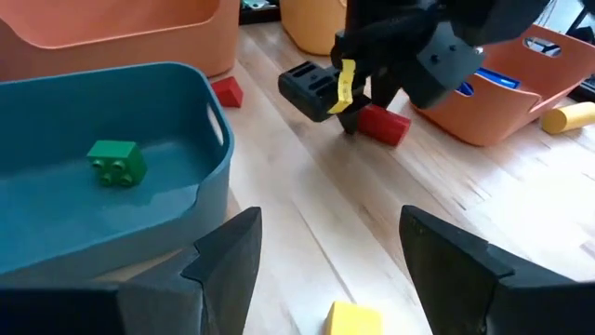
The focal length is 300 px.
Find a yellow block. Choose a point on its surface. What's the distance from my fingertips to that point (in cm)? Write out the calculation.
Where the fingertips would meet: pixel (330, 221), depth ≈ 10.9 cm
Yellow block: pixel (351, 319), depth ≈ 17.1 cm
Ahead = object depth - fingertip depth = 17.1 - 10.9 = 6.2 cm
Right of the fingertips ≈ 1.8 cm
Down from the fingertips ≈ 6.7 cm
Total distance = sqrt(ahead^2 + right^2 + down^2) = sqrt(6.2^2 + 1.8^2 + 6.7^2) = 9.3 cm
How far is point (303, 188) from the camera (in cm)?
27.9
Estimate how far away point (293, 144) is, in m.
0.320
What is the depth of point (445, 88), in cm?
21.6
